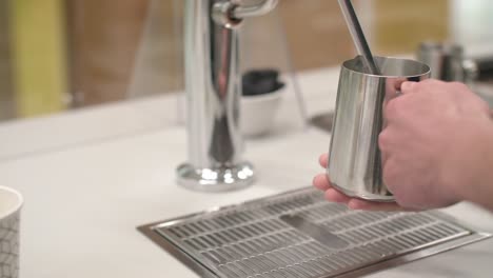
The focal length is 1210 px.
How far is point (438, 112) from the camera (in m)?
0.910
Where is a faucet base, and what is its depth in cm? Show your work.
Location: (216, 177)
Endpoints: (178, 178), (254, 176)
Size in the image = √((254 - 178)² + (178 - 176)²) = 76 px
Real size ≈ 7.4 cm
Depth = focal length × real size / size in the image = 1210 × 7.4 / 76 = 117.8 cm
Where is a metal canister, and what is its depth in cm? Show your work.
Location: (365, 124)
Endpoints: (348, 195), (381, 57)
Size in the image = √((381 - 348)² + (195 - 57)²) = 142 px
Real size ≈ 11.4 cm
Depth = focal length × real size / size in the image = 1210 × 11.4 / 142 = 97.1 cm
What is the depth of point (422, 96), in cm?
91.9
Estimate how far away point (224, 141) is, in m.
1.186
